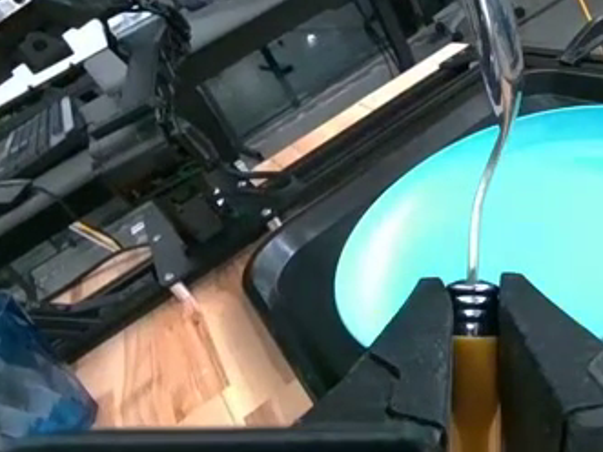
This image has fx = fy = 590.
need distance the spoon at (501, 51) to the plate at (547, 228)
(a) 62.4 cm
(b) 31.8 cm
b
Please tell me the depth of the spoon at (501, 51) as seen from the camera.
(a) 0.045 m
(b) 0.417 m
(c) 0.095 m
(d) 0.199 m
c
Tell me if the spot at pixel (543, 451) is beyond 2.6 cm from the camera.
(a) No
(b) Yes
b
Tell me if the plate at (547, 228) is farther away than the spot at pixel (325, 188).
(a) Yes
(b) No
b
